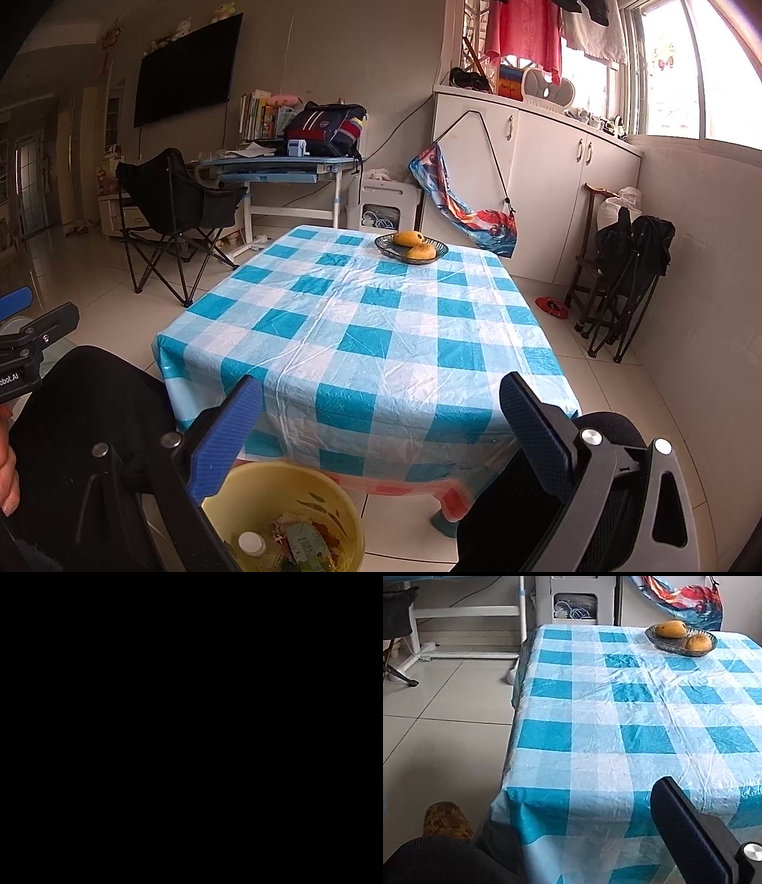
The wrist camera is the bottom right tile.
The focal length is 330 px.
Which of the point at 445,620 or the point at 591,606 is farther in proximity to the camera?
the point at 445,620

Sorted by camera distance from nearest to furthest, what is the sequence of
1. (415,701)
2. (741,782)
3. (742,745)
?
1. (741,782)
2. (742,745)
3. (415,701)

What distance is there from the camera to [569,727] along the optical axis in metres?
0.38

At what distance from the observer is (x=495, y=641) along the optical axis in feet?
5.55

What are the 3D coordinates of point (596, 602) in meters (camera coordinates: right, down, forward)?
(0.121, -0.563, 1.419)

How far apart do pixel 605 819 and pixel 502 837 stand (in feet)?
0.32

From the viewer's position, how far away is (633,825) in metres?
0.29

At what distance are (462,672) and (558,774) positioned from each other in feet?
4.31

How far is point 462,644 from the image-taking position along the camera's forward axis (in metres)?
1.71

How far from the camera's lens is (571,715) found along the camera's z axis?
1.307 ft

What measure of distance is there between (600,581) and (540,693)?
43.69 inches

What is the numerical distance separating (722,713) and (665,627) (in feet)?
0.95

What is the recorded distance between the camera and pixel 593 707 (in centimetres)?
41.9

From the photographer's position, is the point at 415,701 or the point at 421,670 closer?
the point at 415,701

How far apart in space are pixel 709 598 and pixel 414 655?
4.829ft

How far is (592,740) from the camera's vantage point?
358 millimetres

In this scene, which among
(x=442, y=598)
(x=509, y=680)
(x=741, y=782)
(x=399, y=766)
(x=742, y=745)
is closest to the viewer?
(x=741, y=782)

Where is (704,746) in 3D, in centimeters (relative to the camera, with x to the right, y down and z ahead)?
(14.9, 2.2, 35.6)

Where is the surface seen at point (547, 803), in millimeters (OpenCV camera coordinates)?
(-21, 63, 284)

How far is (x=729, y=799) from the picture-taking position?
290 mm

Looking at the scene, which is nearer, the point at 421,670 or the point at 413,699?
the point at 413,699

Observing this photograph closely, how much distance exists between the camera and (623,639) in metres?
0.64

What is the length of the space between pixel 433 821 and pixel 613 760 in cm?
52.0
